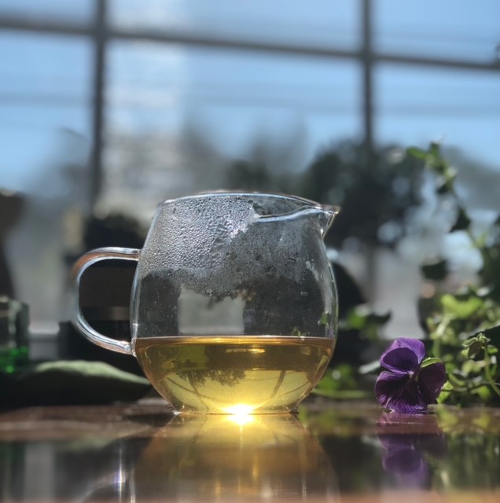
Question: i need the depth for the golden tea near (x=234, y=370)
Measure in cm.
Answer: 43.7 centimeters.

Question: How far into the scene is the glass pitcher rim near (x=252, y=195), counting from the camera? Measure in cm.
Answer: 46.4 centimeters.

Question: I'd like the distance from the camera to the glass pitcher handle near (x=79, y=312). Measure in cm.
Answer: 49.2 centimeters.

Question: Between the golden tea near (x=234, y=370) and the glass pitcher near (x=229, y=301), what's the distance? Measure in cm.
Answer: 2.9 centimeters.

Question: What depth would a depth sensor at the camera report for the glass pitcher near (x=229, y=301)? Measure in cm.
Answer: 44.7 centimeters.

